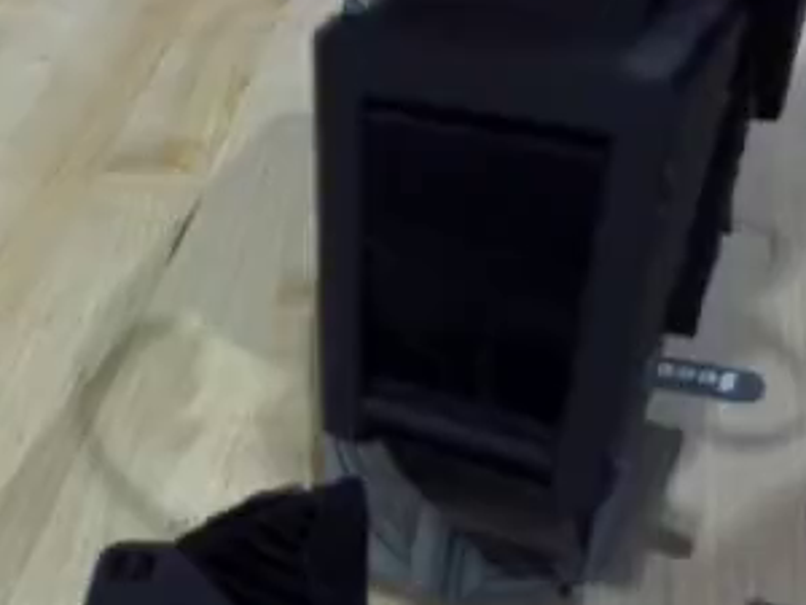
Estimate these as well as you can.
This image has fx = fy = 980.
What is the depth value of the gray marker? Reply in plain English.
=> Around 20.0 cm.
